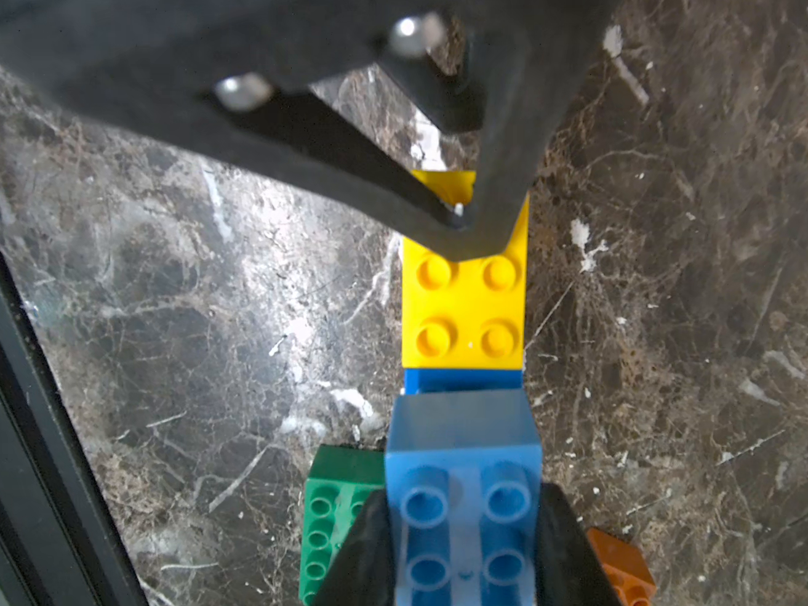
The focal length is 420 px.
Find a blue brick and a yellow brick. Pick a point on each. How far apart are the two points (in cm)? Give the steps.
Blue brick: pixel (422, 379), depth ≈ 11.0 cm
Yellow brick: pixel (463, 300), depth ≈ 10.5 cm
Difference in the image plane ≈ 2.3 cm
Depth difference = 11.0 − 10.5 = 0.5 cm
Total distance = √(difference in the image plane² + depth difference²) = √(2.3² + 0.5²) = 2.4 cm
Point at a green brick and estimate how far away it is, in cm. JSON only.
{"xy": [344, 480], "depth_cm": 16.9}
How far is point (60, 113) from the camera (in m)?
0.14
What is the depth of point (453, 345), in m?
0.11
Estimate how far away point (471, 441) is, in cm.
9.0
